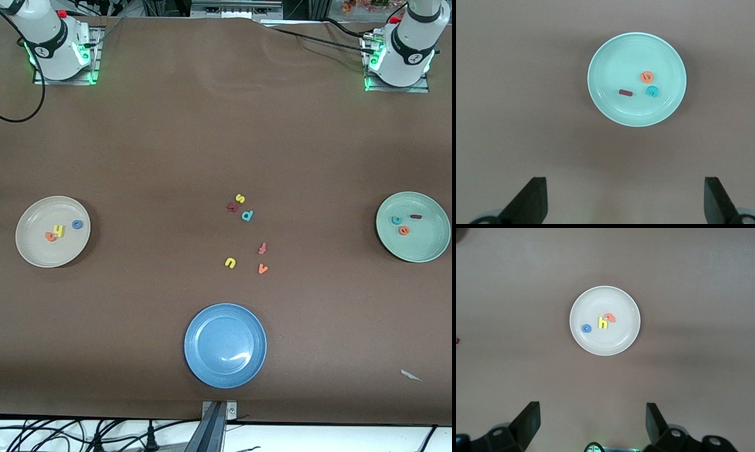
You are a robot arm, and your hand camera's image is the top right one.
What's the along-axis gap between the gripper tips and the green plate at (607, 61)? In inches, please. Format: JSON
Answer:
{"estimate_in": 15}
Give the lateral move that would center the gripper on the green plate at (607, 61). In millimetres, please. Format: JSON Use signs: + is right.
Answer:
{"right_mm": -63}
